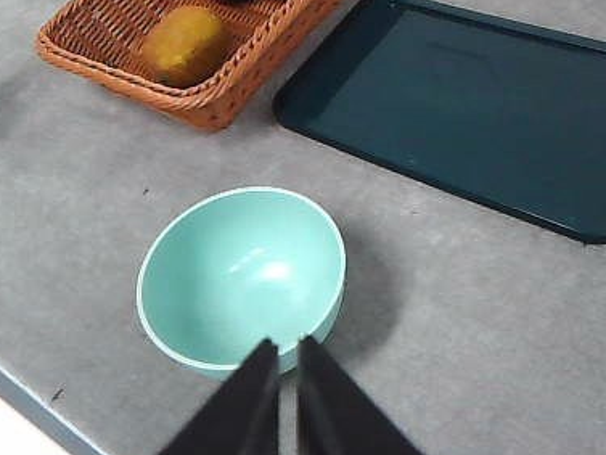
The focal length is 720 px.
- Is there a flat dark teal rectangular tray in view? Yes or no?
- Yes
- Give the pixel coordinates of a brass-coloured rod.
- Brass-coloured rod not found
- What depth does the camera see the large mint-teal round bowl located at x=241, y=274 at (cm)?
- 45 cm
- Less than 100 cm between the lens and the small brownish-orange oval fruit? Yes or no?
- Yes
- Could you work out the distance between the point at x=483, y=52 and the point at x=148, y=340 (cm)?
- 32 cm
